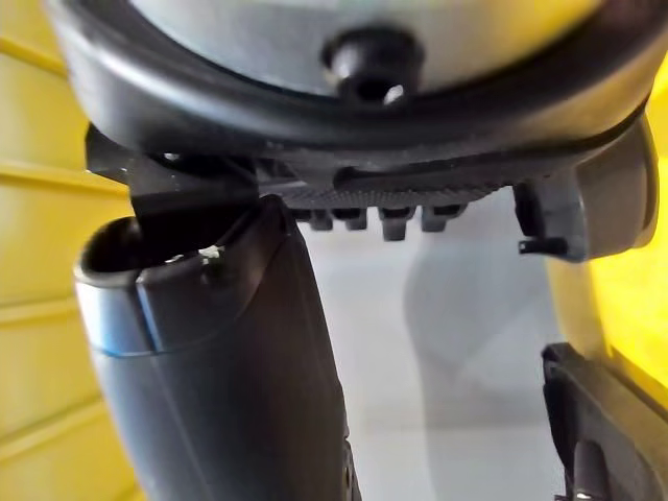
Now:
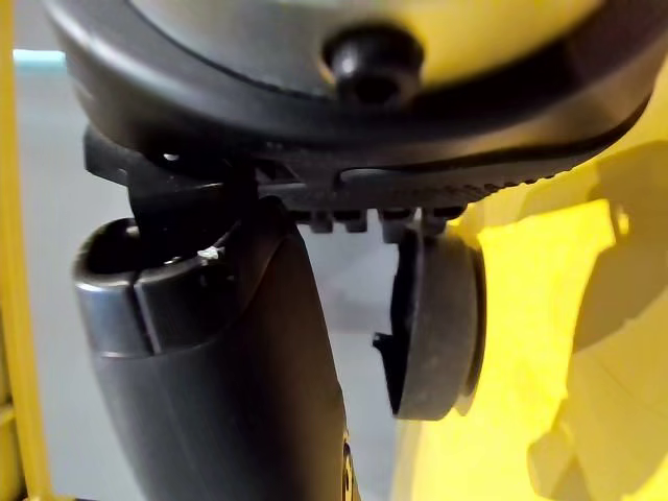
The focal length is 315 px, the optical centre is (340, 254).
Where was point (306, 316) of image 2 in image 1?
on the gripper
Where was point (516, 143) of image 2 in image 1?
on the gripper
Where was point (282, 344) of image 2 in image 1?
on the gripper
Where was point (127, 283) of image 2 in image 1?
on the gripper
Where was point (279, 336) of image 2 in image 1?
on the gripper
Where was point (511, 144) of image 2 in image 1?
on the gripper
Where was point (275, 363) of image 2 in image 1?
on the gripper
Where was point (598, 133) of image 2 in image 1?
on the gripper
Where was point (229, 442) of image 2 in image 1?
on the gripper
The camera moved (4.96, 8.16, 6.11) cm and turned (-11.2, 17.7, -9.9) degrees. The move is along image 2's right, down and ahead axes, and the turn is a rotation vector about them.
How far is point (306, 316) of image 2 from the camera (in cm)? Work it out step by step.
In image 1: it moves with the camera, so can't triangulate
Estimated depth ≈ 7.7 cm
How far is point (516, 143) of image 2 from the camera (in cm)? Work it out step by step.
In image 1: it moves with the camera, so can't triangulate
Estimated depth ≈ 6.3 cm
